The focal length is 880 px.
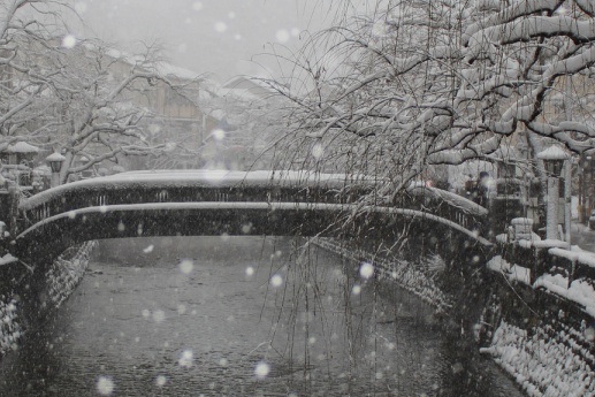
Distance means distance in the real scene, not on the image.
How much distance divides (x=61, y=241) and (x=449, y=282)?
9.82 meters

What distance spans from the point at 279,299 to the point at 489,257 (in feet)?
22.6

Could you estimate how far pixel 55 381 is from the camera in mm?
15840

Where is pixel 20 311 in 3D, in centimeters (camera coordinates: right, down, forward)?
(-639, 260, 1984)

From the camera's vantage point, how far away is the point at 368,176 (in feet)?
25.5

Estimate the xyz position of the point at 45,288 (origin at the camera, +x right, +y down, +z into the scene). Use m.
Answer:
(-6.58, 2.35, 22.51)

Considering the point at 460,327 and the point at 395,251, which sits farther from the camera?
the point at 460,327

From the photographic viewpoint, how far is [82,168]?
102ft

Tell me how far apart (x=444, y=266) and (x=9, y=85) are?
55.0 ft

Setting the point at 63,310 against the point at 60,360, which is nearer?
the point at 60,360

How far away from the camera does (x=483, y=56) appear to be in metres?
6.27

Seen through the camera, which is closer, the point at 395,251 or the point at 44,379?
the point at 395,251

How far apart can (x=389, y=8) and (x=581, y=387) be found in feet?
26.3

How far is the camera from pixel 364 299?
25751mm

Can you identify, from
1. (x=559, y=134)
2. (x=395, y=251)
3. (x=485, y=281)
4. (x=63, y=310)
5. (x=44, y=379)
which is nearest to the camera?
(x=395, y=251)

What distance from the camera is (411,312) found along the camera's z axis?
78.0ft

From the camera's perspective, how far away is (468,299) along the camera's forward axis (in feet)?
65.8

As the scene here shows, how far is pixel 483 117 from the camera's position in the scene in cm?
735

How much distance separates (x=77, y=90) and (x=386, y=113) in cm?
2247

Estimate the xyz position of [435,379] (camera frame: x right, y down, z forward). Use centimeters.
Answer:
(255, 336, 1629)

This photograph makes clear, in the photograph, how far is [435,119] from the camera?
22.4ft

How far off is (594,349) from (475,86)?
662 centimetres

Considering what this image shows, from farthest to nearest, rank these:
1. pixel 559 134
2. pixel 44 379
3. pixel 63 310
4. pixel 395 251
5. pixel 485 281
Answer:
1. pixel 63 310
2. pixel 485 281
3. pixel 44 379
4. pixel 559 134
5. pixel 395 251
